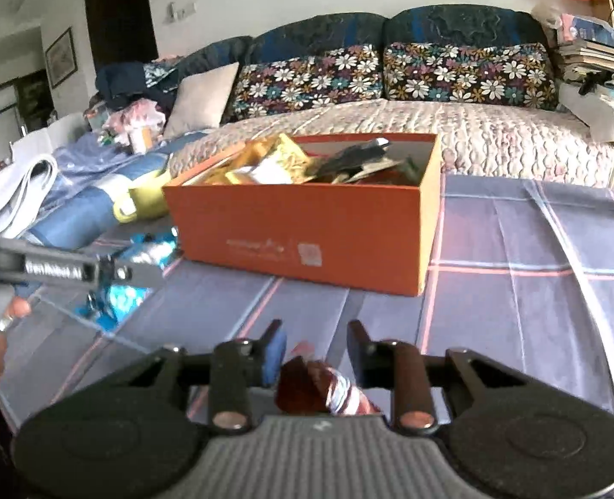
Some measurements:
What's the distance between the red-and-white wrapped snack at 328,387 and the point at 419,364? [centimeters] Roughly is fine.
about 4cm
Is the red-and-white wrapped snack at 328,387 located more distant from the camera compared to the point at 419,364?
yes
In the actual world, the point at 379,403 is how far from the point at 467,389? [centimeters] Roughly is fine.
about 12cm
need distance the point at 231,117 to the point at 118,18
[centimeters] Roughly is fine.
about 211cm
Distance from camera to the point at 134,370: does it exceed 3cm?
yes
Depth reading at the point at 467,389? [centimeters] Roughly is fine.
about 7cm
